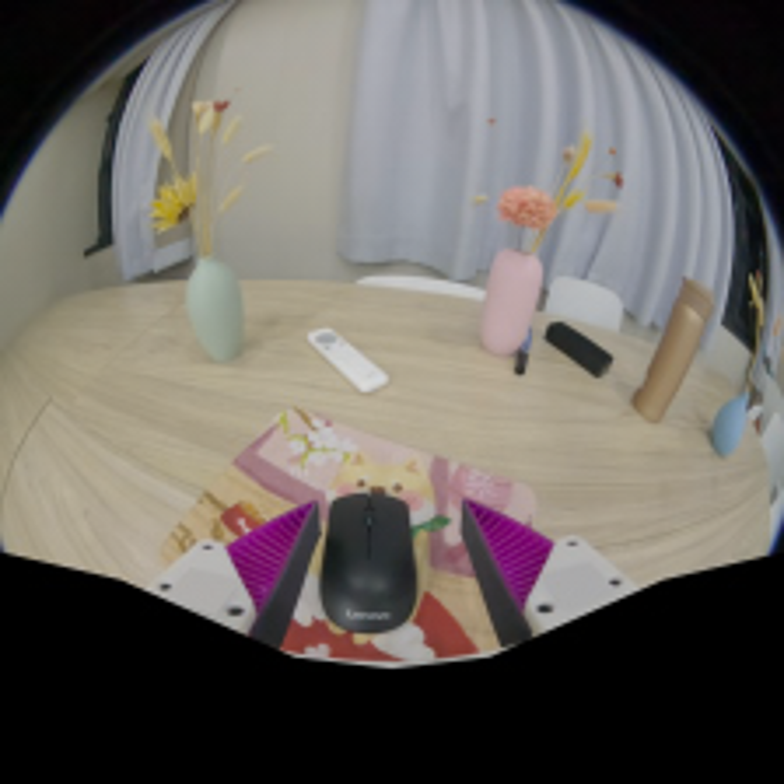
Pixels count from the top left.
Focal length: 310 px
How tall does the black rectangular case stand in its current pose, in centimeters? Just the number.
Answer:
3.3
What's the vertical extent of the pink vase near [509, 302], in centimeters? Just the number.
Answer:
14.2
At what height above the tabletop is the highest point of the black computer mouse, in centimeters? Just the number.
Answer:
3.8
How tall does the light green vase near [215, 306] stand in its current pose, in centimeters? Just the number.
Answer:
12.9
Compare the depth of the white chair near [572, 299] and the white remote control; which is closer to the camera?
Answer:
white remote control
